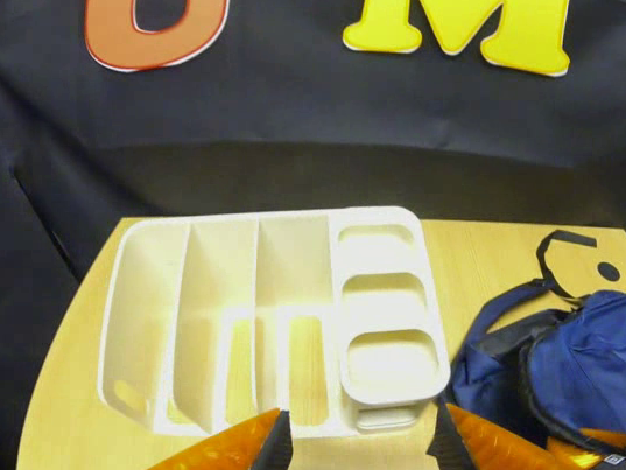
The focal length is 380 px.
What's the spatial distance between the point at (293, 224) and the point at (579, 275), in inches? 20.8 in.
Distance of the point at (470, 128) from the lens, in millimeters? 525 mm.
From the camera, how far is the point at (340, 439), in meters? 0.367 m.
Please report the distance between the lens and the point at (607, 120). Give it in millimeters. 458 mm.
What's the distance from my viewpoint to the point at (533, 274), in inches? 21.9 in.
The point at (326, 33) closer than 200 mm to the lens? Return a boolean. False
